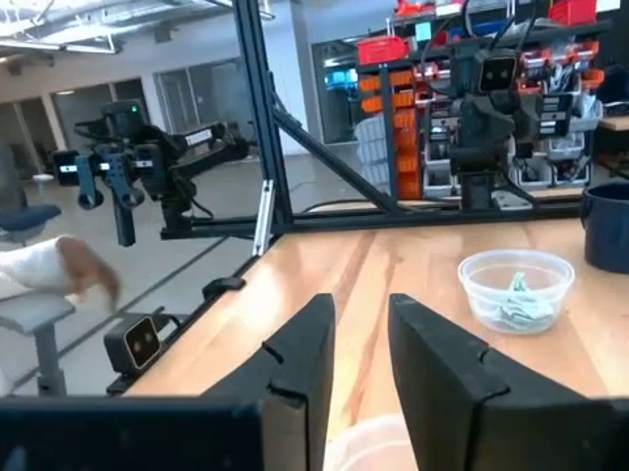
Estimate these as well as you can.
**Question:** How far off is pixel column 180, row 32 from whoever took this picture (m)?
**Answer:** 5.206 metres.

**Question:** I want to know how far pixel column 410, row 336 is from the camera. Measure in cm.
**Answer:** 8.5 centimetres.

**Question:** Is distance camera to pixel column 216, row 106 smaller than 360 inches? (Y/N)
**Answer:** Y.

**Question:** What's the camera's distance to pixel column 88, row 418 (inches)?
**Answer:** 1.4 inches.

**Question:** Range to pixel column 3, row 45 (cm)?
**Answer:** 490.3 centimetres.

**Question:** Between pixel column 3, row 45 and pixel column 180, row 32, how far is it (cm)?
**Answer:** 199.3 centimetres.

